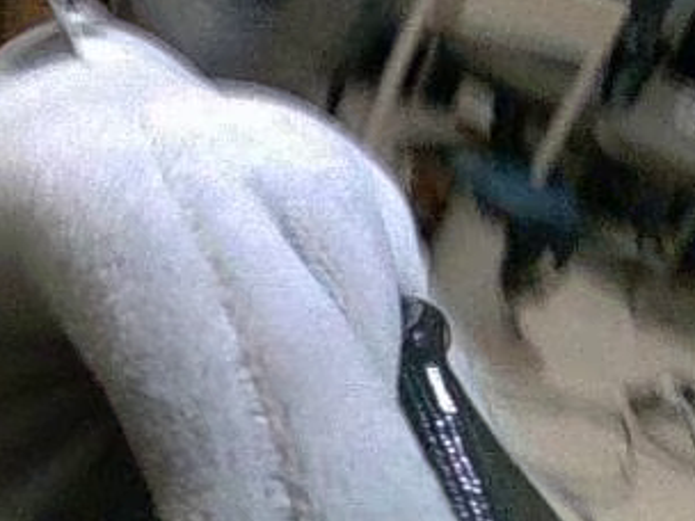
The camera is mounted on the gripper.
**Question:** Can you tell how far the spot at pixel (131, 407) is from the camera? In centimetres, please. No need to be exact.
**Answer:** Close to 6 centimetres.

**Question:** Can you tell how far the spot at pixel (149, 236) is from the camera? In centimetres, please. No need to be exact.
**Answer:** Close to 7 centimetres.

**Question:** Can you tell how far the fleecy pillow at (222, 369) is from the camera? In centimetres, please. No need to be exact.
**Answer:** Close to 6 centimetres.

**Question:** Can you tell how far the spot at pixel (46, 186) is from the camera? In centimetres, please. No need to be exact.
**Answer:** Close to 7 centimetres.

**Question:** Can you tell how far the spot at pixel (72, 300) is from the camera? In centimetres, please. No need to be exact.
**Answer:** Close to 7 centimetres.

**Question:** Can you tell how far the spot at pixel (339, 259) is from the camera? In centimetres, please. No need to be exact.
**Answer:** Close to 7 centimetres.

